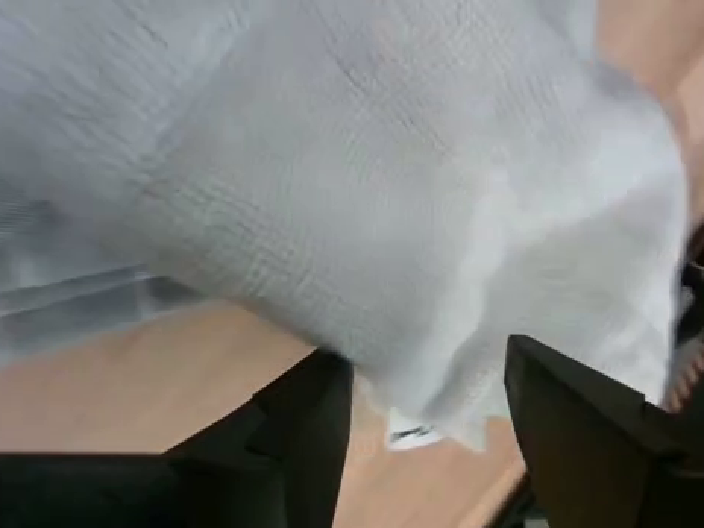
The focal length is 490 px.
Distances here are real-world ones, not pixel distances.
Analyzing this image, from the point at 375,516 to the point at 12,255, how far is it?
7.03 inches

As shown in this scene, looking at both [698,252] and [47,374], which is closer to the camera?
[47,374]

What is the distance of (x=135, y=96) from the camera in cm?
10.7

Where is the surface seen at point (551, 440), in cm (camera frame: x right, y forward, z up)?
(3.3, 7.9, -2.9)

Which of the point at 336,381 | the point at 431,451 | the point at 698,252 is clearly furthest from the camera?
the point at 698,252

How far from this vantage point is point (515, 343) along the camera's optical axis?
9.7 cm

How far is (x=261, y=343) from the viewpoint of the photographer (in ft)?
0.589

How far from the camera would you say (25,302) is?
0.138 m

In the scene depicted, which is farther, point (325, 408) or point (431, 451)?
point (431, 451)

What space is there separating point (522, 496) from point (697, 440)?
248 mm

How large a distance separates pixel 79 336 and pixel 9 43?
3.34 inches

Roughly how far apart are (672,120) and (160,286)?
298 mm

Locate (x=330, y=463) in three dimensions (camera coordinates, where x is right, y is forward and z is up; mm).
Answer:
(-4, 81, -33)

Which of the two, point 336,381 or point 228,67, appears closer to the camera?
point 336,381

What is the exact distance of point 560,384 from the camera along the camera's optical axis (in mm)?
76

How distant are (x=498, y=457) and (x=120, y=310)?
7.98 inches

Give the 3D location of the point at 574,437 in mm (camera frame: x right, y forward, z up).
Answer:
(33, 71, -26)

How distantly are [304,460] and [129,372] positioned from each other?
114 mm

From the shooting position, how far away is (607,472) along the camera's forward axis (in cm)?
6.3

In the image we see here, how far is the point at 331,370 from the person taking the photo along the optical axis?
8.4 cm

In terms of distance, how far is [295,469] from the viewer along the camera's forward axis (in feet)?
0.203

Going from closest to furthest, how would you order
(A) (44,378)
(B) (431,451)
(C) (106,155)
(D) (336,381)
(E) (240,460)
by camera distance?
(E) (240,460)
(D) (336,381)
(C) (106,155)
(A) (44,378)
(B) (431,451)

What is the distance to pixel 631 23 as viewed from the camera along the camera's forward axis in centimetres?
25.2
